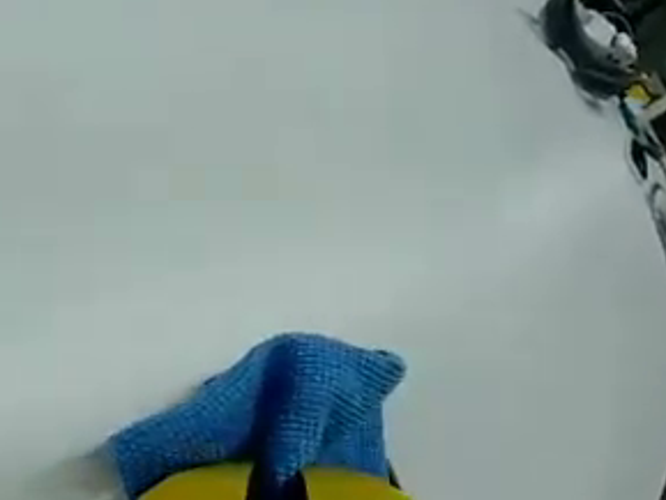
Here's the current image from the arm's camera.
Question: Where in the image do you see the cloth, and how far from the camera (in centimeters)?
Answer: column 270, row 406, 11.8 cm

